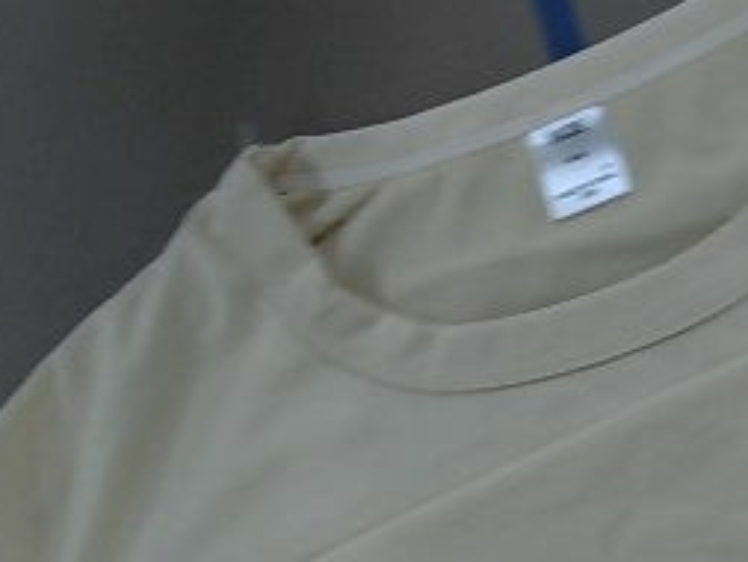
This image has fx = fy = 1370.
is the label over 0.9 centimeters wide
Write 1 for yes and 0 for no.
1
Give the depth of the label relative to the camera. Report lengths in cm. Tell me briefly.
Approximately 35.8 centimeters.
